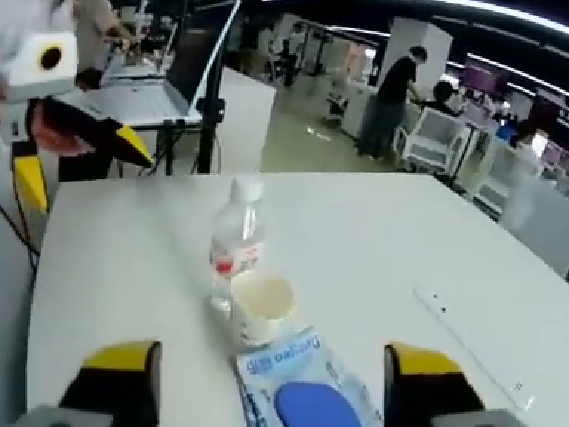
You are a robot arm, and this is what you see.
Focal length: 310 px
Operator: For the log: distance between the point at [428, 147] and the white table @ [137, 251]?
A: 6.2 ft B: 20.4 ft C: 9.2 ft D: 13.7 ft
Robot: C
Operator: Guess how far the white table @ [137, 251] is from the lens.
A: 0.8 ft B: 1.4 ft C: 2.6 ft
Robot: B
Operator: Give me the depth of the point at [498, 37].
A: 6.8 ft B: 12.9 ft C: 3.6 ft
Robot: B
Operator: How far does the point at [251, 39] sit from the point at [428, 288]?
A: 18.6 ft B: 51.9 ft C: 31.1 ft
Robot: A
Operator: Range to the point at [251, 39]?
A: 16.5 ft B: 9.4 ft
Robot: A
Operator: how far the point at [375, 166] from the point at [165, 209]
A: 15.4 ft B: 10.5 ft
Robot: B
